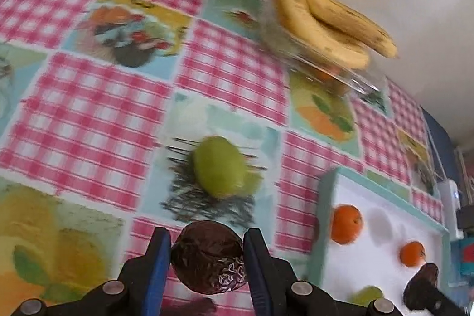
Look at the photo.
Question: Who's closer to the camera, the green fruit at column 220, row 164 or the dark wrinkled fruit at column 207, row 255?
Answer: the dark wrinkled fruit

Question: open gripper how much for the green fruit at column 220, row 164? Answer in m.
Answer: 0.041 m

